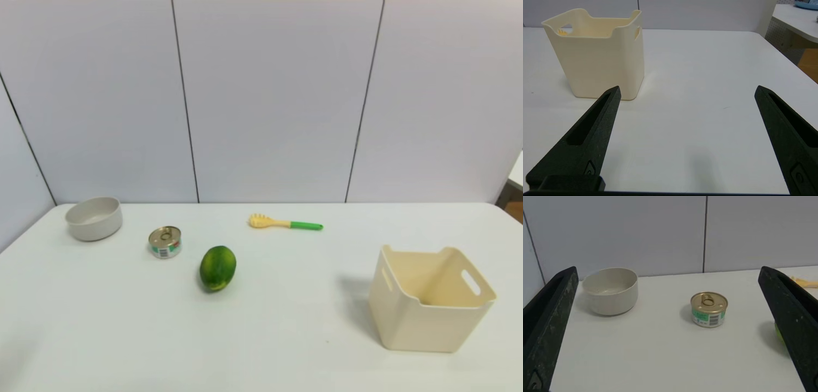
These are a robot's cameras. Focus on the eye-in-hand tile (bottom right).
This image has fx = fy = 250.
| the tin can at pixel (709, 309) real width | 5.9 cm |
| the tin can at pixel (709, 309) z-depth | 43.4 cm |
